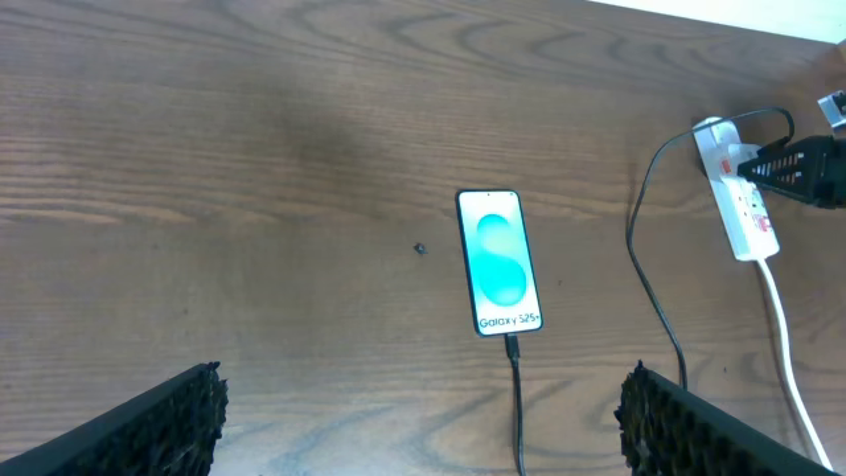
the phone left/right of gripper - Right
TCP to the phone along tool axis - 0.341 m
